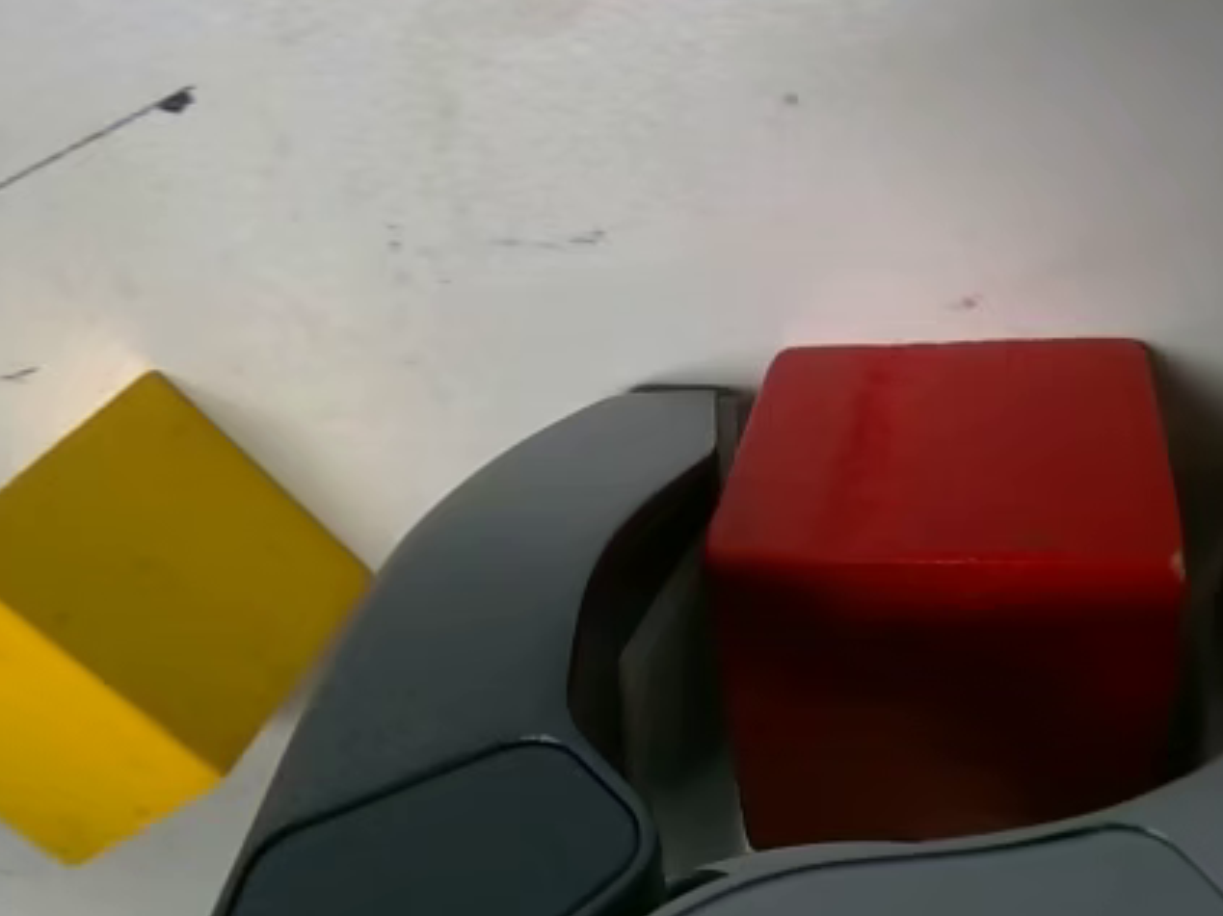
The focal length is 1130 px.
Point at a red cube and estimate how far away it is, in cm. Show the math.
Pixel: (946, 573)
Endpoints: (711, 602), (1185, 575)
Span in the image = √((1185 − 711)² + (602 − 575)²) = 475 px
Actual span ≈ 3.9 cm
Distance = focal length × actual span ÷ span in the image = 1130 × 3.9 ÷ 475 = 9.3 cm
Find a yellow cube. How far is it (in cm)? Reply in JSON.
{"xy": [99, 640], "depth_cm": 13.1}
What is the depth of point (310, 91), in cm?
11.9
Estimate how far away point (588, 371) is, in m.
0.133
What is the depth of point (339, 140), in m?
0.122
